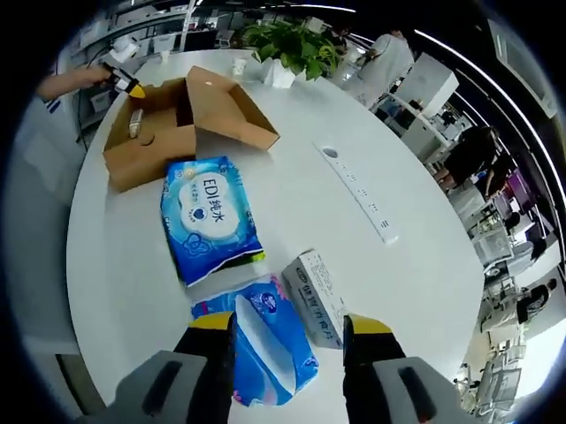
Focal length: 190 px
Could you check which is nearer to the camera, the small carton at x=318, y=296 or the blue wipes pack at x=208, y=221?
small carton
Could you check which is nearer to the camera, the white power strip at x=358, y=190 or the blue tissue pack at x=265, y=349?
blue tissue pack
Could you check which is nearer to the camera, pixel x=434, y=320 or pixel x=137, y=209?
pixel x=137, y=209
